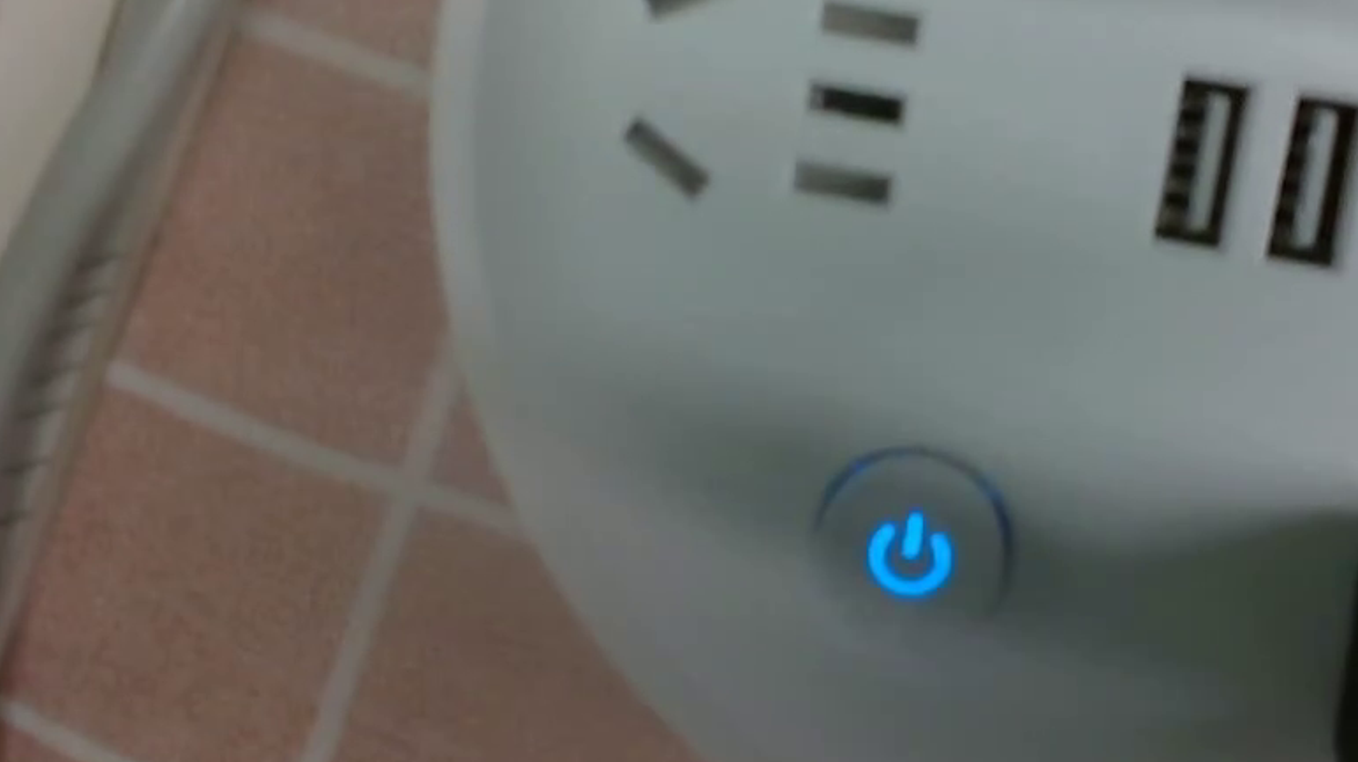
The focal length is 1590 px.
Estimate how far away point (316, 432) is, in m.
0.163
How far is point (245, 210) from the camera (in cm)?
16.1
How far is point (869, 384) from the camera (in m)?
0.126
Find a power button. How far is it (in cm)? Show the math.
Position in the image: (911, 539)
Endpoints: (818, 525), (1008, 537)
Size in the image = √((1008 - 818)² + (537 - 525)²) = 190 px
True size ≈ 1.5 cm
Depth = focal length × true size / size in the image = 1590 × 1.5 / 190 = 12.6 cm
